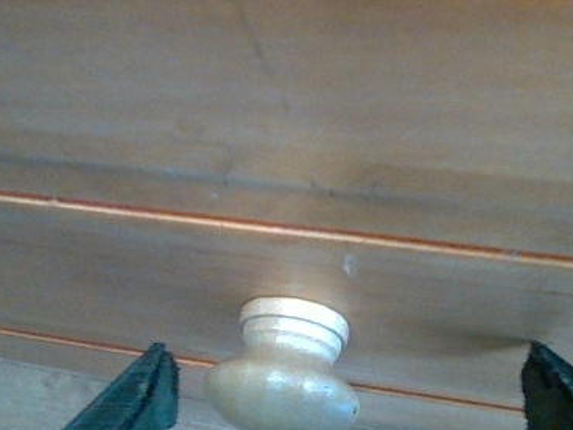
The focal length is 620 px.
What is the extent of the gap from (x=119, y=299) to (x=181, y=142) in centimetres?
5.3

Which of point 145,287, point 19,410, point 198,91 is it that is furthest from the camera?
point 19,410

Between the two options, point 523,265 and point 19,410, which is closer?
point 523,265

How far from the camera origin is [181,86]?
61 millimetres

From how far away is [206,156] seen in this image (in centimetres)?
6.9

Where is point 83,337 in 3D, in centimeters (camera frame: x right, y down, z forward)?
(-4.6, 2.8, 14.0)

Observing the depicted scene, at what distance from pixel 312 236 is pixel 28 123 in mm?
36

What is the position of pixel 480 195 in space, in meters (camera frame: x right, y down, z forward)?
(0.021, -0.002, 0.067)

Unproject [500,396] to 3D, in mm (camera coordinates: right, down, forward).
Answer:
(42, 36, 122)

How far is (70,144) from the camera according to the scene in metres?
0.07

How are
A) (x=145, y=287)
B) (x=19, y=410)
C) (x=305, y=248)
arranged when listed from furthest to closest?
1. (x=19, y=410)
2. (x=145, y=287)
3. (x=305, y=248)

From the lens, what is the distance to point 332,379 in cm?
9.6

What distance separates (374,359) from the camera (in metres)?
0.12

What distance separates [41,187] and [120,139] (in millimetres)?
19

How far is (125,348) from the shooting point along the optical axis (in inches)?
5.57

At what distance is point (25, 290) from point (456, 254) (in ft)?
0.27

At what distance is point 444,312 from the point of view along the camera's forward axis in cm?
9.4

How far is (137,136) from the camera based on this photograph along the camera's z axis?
68 millimetres

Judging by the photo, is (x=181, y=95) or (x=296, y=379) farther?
(x=296, y=379)

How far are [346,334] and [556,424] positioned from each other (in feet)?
0.11

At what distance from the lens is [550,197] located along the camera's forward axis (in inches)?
2.56

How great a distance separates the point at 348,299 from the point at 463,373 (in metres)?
0.03
